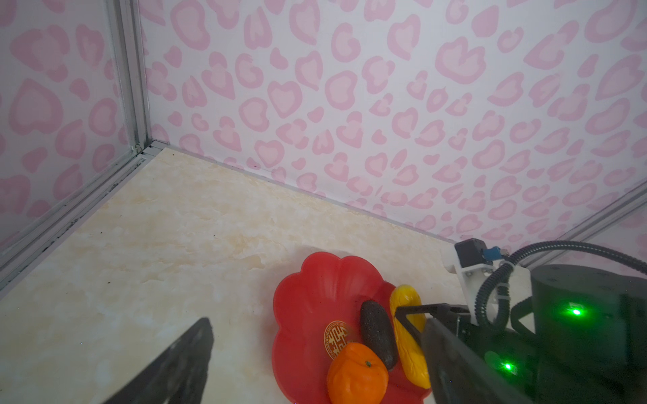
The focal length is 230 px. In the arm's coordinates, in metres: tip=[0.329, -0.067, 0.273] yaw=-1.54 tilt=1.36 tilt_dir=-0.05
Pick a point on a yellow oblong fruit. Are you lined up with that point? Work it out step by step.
Yellow oblong fruit: at (406, 296)
Going straight down, the gripper lands: below the image
Gap right in the image ≈ 0.227 m
Gap up in the image ≈ 0.148 m
Image right, in the arm's axes = (cos(yaw), sin(yaw)) = (cos(-1.54), sin(-1.54)) = (0.031, -1.000)
Image up, in the arm's axes = (-sin(yaw), cos(yaw)) = (1.000, 0.031)
Move = gap right · image right + gap up · image up = 0.227 · (0.031, -1.000) + 0.148 · (1.000, 0.031) = (0.155, -0.222) m
Goal = tip + move = (0.329, -0.067) + (0.155, -0.222) = (0.484, -0.289) m
Length of the move = √(0.155² + (-0.222)²) = 0.271 m
Lined up (within 0.02 m)? 0.271 ≥ 0.02, so no
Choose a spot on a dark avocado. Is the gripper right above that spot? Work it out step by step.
Dark avocado: at (378, 332)
Going straight down, the gripper lands: below the image
Gap right in the image ≈ 0.187 m
Gap up in the image ≈ 0.105 m
Image right, in the arm's axes = (cos(yaw), sin(yaw)) = (cos(-1.54), sin(-1.54)) = (0.031, -1.000)
Image up, in the arm's axes = (-sin(yaw), cos(yaw)) = (1.000, 0.031)
Move = gap right · image right + gap up · image up = 0.187 · (0.031, -1.000) + 0.105 · (1.000, 0.031) = (0.111, -0.184) m
Goal = tip + move = (0.329, -0.067) + (0.111, -0.184) = (0.440, -0.251) m
Length of the move = √(0.111² + (-0.184)²) = 0.215 m
Lined up (within 0.02 m)? 0.215 ≥ 0.02, so no
